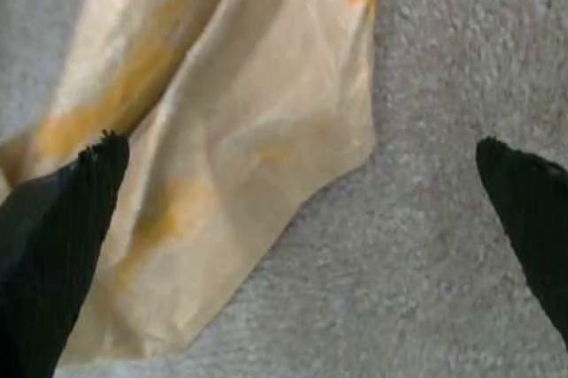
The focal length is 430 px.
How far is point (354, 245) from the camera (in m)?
0.156
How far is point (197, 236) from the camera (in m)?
0.156
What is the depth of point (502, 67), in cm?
14.3
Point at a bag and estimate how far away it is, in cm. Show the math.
Position in the image: (242, 89)
Opposite edges: (78, 19), (347, 172)
Size in pixels = sqrt((347 - 78)^2 + (172 - 19)^2) = 309 px
Real size: about 9.8 cm
Depth = focal length * real size / size in pixels = 430 * 9.8 / 309 = 13.6 cm
